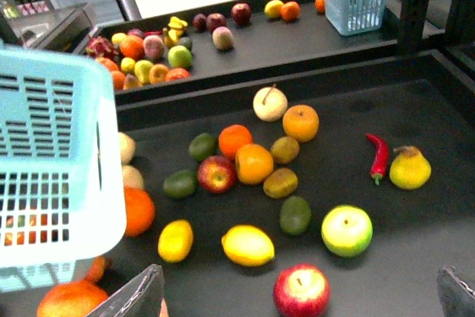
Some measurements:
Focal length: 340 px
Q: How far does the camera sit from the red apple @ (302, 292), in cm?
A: I'd estimate 47.3 cm.
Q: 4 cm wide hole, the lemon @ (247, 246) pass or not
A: No
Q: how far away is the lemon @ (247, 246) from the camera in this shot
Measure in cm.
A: 56.7 cm from the camera.
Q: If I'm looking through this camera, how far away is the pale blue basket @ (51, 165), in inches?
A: About 22.2 in from the camera.
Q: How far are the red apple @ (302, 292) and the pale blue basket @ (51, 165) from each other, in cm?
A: The distance is about 46.4 cm.
